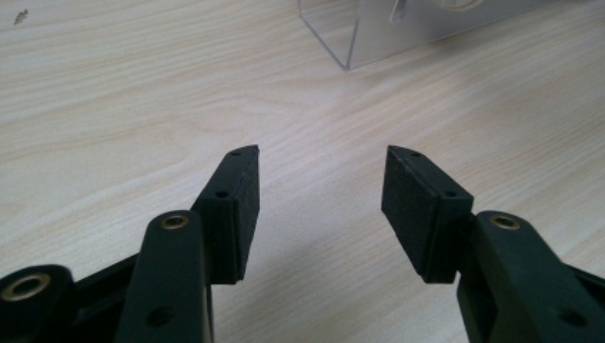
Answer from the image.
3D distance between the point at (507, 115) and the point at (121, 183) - 214 mm
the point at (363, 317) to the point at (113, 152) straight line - 139 mm
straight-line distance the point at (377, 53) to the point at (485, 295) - 159 mm
